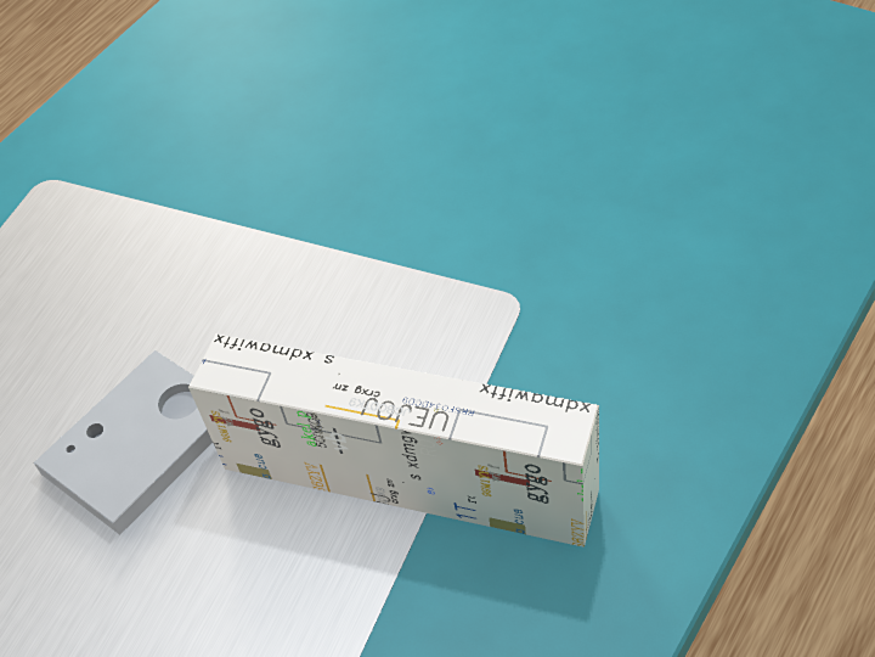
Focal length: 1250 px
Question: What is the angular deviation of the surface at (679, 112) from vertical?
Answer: 90 degrees

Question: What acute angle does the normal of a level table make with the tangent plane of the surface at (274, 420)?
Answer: 0 degrees

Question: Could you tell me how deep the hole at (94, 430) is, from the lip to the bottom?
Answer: 0.011 m

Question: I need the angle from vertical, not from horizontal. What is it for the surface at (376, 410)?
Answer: 90 degrees

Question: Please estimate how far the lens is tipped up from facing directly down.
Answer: 39 degrees

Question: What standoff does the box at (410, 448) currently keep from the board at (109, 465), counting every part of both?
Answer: 0.007 m

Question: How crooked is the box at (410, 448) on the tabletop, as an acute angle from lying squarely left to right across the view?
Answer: 17 degrees

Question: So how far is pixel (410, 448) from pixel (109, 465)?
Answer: 0.194 m

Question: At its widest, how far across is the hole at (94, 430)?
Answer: 0.010 m

